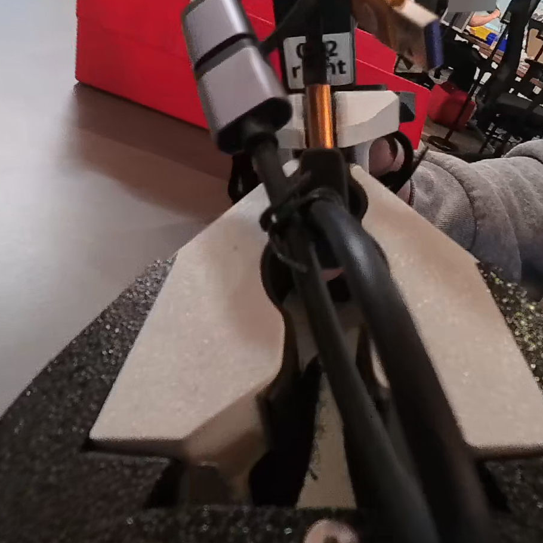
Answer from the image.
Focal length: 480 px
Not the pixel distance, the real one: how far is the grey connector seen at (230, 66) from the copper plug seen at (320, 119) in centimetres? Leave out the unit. 3.6
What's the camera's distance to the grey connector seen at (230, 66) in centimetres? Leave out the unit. 9.7
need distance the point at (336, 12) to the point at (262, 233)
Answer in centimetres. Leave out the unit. 19.8
